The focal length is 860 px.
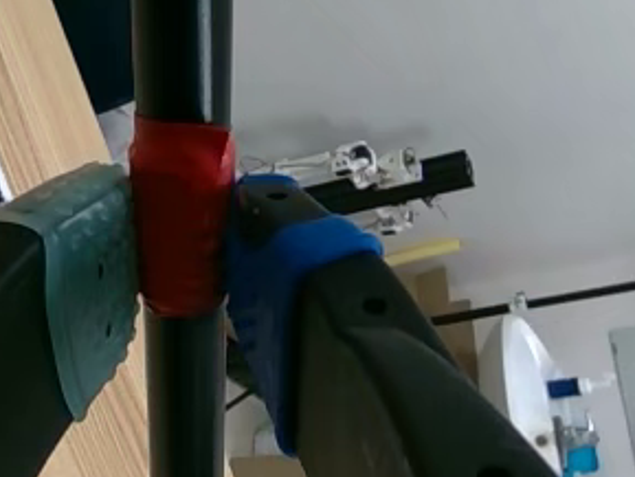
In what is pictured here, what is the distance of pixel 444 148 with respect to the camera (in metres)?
2.030

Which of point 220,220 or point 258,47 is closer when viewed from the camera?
point 220,220

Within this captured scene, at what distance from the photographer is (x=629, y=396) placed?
252.2 cm

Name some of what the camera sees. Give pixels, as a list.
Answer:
- red tape band [181, 218]

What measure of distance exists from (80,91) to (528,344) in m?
1.941

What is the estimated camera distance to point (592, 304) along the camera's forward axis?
2.572 metres

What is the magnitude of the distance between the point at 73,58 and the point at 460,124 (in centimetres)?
142.8

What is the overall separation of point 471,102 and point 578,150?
0.340 metres

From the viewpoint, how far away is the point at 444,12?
1642mm

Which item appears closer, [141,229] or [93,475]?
[141,229]

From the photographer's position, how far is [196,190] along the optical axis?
0.381ft

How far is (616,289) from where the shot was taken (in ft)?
5.921

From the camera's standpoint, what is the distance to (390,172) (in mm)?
1853

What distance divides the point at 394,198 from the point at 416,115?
0.650 ft

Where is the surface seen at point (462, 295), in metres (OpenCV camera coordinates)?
(0.440, 0.172, 2.691)

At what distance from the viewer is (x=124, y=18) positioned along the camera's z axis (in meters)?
0.619

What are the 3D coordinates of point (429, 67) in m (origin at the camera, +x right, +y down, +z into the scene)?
(0.230, -0.355, 1.777)
